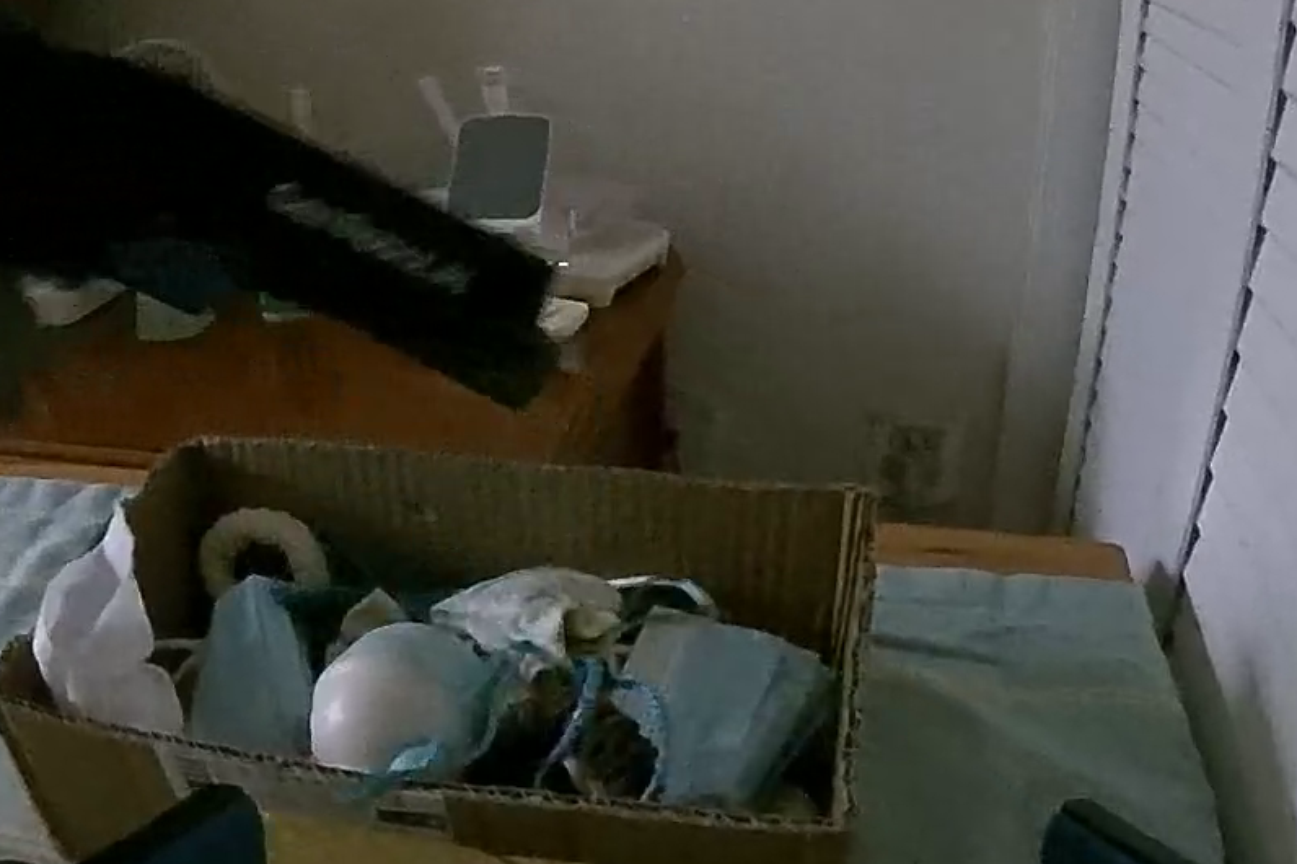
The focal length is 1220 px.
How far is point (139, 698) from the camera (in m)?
0.299
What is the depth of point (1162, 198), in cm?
69.0
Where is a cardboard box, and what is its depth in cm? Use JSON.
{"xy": [432, 855], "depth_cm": 24.8}
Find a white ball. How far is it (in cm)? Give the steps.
Pixel: (390, 701)
Endpoints: (316, 684), (482, 716)
Span in pixels = sqrt((482 - 316)**2 + (716 - 684)**2) = 169 px
True span ~ 4.2 cm
Depth = focal length * true span / span in pixels = 1220 * 4.2 / 169 = 30.3 cm
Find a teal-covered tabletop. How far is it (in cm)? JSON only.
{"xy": [1024, 709], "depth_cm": 37.5}
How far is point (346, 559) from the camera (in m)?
0.397
